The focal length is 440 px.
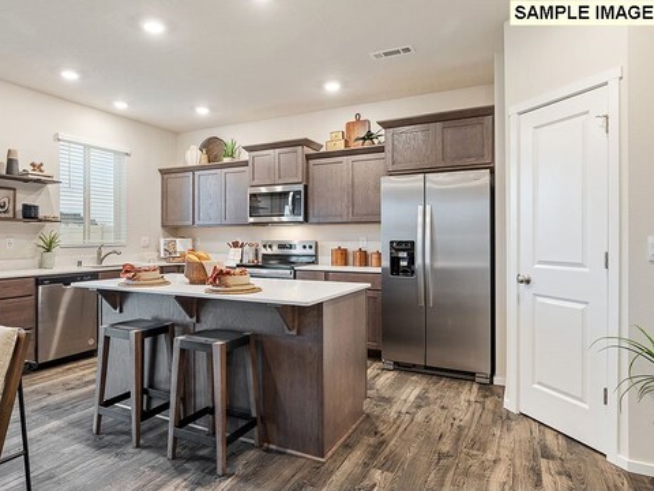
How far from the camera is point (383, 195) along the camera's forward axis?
429 centimetres

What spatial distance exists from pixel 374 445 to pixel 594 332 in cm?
142

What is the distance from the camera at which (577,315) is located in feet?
9.01

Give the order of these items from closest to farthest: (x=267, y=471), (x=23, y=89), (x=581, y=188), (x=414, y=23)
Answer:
(x=267, y=471)
(x=581, y=188)
(x=414, y=23)
(x=23, y=89)

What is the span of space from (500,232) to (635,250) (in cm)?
129

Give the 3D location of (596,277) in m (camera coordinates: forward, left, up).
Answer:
(2.62, -1.50, -0.18)

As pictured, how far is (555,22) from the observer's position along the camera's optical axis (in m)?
2.76

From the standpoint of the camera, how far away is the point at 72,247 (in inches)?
189

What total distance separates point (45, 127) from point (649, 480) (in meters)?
5.65

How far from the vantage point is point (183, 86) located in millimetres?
4424

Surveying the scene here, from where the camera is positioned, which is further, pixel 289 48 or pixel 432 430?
pixel 289 48

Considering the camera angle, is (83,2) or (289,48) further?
(289,48)

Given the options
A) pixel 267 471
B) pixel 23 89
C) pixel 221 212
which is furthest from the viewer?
pixel 221 212

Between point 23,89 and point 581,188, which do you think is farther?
point 23,89

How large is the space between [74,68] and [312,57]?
86.3 inches

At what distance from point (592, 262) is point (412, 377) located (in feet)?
6.29

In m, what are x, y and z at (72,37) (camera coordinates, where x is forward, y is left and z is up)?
(3.25, 1.98, 1.62)

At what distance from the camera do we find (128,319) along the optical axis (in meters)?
2.97

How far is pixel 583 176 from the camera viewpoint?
2.70 m

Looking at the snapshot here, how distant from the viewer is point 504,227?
3.65 metres

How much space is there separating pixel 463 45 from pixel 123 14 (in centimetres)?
262

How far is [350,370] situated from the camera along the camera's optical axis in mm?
2816

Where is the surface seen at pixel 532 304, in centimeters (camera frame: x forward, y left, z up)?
(305, -135, -39)
